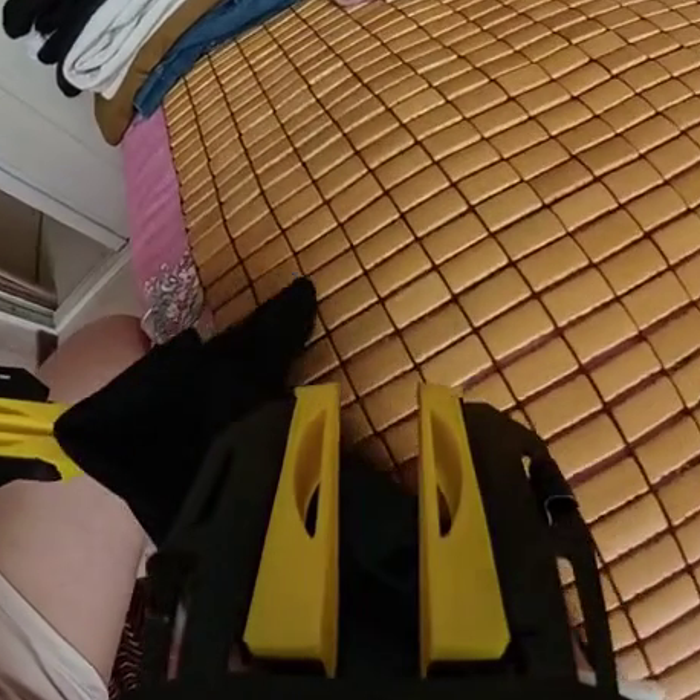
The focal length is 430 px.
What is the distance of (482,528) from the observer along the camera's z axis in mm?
72

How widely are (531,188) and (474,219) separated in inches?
1.64

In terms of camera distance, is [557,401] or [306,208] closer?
[557,401]

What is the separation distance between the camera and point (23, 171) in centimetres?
91.9

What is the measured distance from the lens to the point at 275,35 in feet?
1.370

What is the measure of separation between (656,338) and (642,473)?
0.235 ft

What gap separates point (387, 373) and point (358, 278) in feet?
0.217

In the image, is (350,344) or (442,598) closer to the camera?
(442,598)

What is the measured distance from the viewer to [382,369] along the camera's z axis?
0.248 meters

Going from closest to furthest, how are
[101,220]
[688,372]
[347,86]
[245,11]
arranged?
1. [688,372]
2. [347,86]
3. [245,11]
4. [101,220]

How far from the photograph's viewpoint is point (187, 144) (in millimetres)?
408

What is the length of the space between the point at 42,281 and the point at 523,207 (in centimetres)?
194.6

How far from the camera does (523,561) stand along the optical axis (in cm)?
6.5

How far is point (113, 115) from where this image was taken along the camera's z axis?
501 millimetres

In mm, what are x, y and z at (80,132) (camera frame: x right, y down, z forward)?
(-704, -574, 924)

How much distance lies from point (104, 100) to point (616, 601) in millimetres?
747

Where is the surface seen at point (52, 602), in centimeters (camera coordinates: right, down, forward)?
(-24.4, 19.5, 26.0)

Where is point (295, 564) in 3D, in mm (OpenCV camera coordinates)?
(-10, 37, 68)

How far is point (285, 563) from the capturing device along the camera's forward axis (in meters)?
0.068

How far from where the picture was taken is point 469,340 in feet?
0.764

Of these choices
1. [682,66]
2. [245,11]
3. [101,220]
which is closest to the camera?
[682,66]

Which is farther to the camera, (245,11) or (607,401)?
(245,11)

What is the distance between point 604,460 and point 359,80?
343 millimetres
